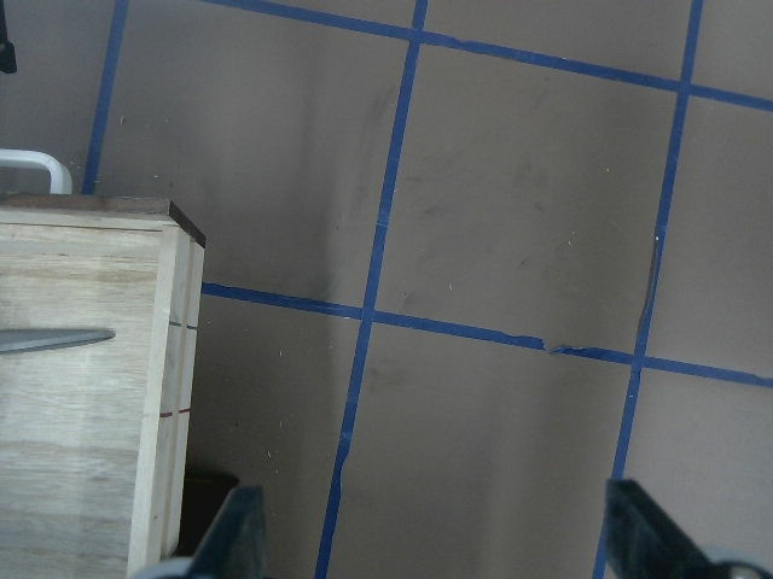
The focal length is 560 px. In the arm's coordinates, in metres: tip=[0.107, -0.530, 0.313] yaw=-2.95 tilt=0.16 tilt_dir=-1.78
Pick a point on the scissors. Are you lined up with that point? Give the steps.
Scissors: at (15, 340)
Spot straight below the gripper: (384, 374)
Offset right in the picture ≈ -0.236 m
Offset up in the picture ≈ 0.039 m
Picture right, in the arm's axes = (cos(yaw), sin(yaw)) = (cos(-2.95), sin(-2.95)) = (-0.982, -0.190)
Picture up, in the arm's axes = (-sin(yaw), cos(yaw)) = (0.190, -0.982)
Move = offset right · picture right + offset up · picture up = -0.236 · (-0.982, -0.190) + 0.039 · (0.190, -0.982) = (0.239, 0.007) m
New position = tip + move = (0.107, -0.530) + (0.239, 0.007) = (0.346, -0.523) m
Length of the move = √(0.239² + 0.007²) = 0.239 m
Lined up (within 0.02 m)? 0.239 ≥ 0.02, so no
